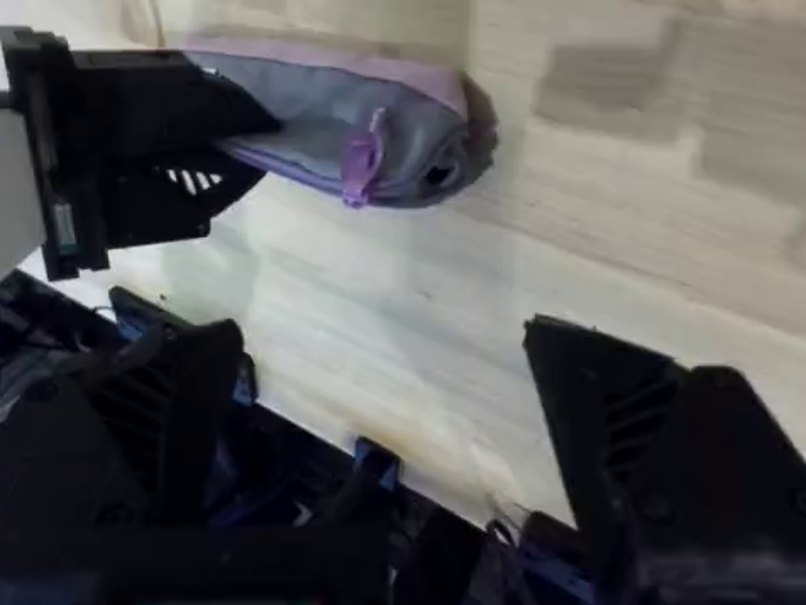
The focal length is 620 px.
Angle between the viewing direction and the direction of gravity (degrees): 47 deg
